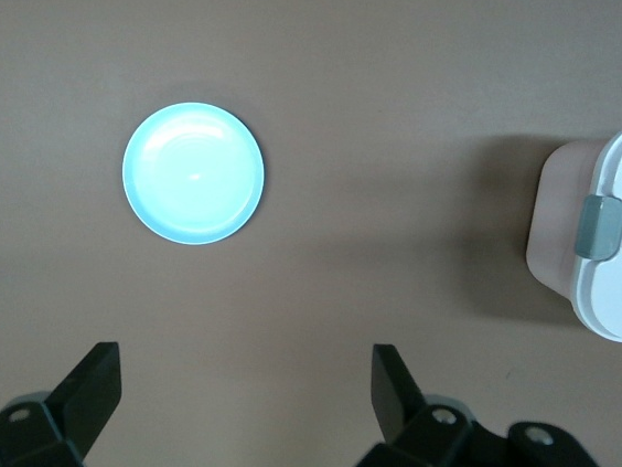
Tell me if the light blue plate would slide into a 45 centimetres opening without touching the sides. True or false? -> True.
Need depth of the light blue plate from the camera. Report lengths in cm. -> 57.3 centimetres.
